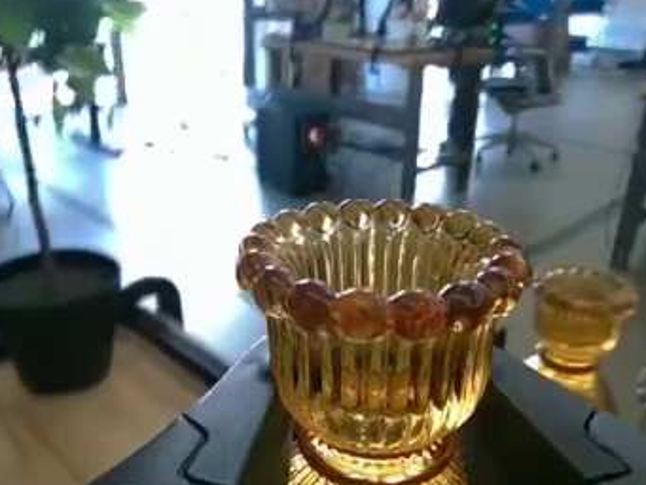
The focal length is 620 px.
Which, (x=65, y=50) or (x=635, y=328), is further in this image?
(x=635, y=328)

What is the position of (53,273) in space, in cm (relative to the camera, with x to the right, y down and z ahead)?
(-24.0, 2.8, 54.7)

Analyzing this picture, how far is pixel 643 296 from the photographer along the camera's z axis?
8.551 feet

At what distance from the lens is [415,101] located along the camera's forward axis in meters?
3.347

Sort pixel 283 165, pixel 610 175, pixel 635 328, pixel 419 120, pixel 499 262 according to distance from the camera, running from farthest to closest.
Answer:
pixel 610 175, pixel 283 165, pixel 419 120, pixel 635 328, pixel 499 262

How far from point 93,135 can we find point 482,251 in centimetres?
507.5

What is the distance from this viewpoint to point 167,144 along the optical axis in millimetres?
4714

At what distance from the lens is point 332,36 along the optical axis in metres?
3.715

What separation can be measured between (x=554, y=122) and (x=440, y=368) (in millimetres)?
5266

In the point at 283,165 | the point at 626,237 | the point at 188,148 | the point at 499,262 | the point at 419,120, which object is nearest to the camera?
the point at 499,262

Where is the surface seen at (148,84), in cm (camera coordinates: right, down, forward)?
(-146.8, -133.2, 521.7)

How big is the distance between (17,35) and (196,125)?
459.1 centimetres

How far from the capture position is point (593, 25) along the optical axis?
4.844 metres

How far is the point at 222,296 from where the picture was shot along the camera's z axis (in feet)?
8.332

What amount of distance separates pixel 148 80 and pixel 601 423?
18.146 ft

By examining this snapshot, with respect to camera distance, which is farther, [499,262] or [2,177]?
[2,177]

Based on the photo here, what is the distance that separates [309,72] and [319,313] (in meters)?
3.935

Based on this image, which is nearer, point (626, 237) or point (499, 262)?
point (499, 262)

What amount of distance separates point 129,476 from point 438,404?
1.52 inches

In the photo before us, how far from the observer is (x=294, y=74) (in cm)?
391.2

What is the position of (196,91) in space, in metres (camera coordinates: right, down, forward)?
(-1.055, -1.251, 5.154)

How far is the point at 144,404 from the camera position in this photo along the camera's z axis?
0.531m

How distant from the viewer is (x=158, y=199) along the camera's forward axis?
361.7 cm
